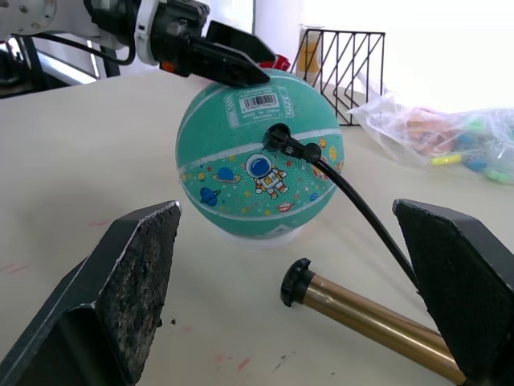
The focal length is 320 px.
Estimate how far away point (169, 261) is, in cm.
9.3
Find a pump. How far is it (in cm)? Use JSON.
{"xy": [369, 310], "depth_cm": 25.3}
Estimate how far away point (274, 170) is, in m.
0.261
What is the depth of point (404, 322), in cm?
24.4
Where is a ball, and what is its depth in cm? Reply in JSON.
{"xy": [258, 158], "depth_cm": 25.6}
